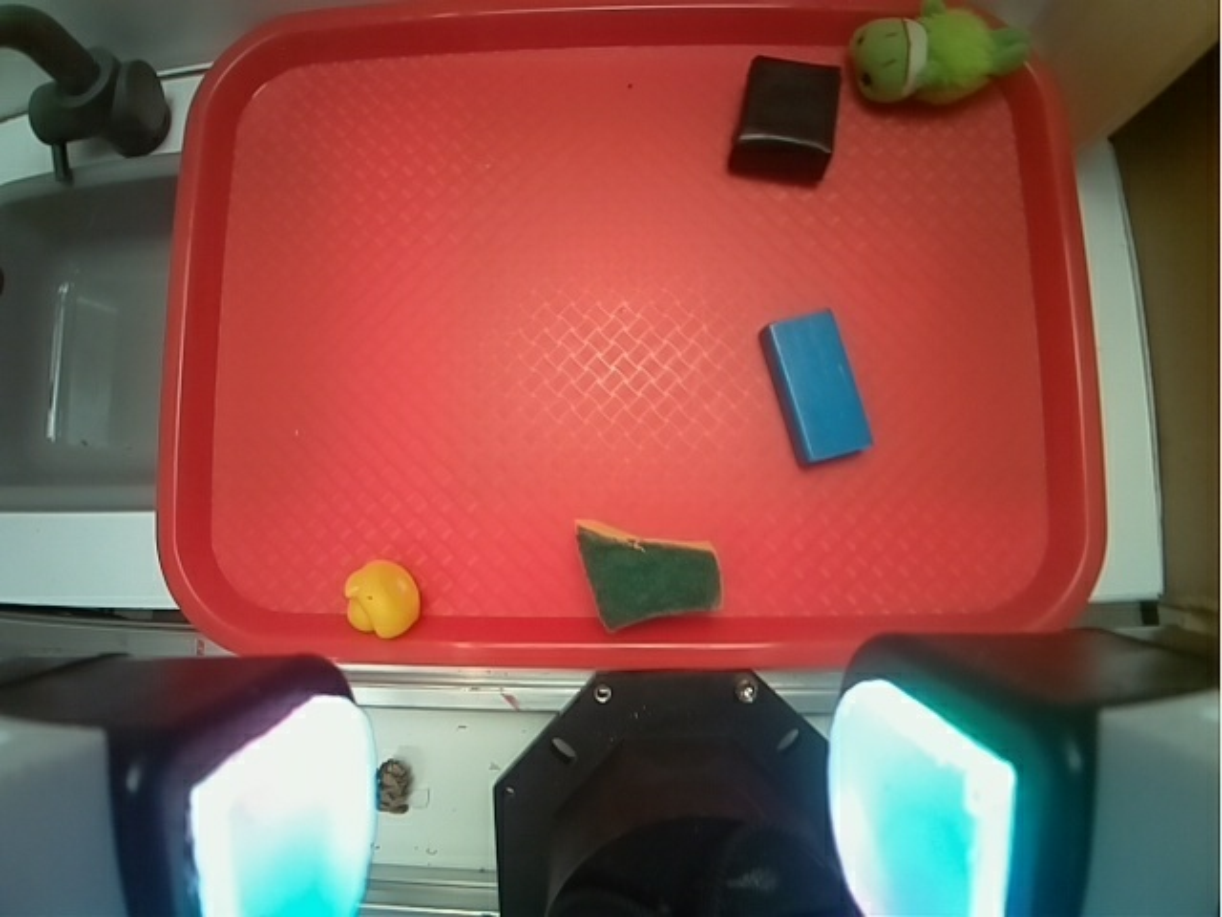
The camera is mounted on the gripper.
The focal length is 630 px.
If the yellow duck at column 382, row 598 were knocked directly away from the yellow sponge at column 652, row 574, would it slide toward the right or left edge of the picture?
left
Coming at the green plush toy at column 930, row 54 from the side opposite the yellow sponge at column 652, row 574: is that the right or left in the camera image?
right
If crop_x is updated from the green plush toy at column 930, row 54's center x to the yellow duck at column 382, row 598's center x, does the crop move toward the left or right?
left
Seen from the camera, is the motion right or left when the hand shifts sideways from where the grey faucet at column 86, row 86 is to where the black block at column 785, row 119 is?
right
